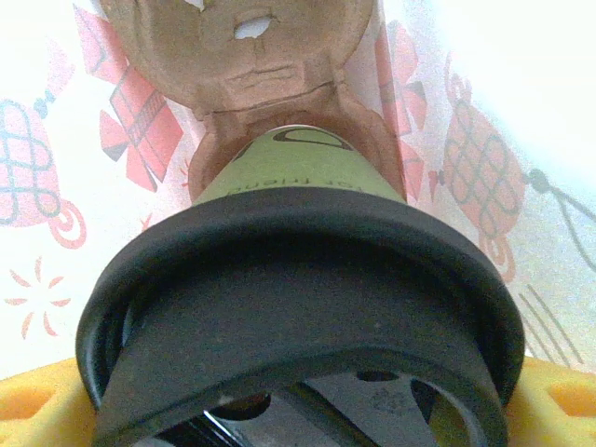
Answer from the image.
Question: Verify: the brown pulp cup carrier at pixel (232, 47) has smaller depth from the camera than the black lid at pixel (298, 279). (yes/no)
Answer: no

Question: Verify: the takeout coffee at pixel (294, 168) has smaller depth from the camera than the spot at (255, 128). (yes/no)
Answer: yes

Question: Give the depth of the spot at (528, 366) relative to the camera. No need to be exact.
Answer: The camera is 8 cm from the spot at (528, 366).

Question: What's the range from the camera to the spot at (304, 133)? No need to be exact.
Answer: 12 cm from the camera.

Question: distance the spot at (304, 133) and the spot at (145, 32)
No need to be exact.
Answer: Approximately 7 cm.

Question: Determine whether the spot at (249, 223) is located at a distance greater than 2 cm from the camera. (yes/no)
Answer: yes

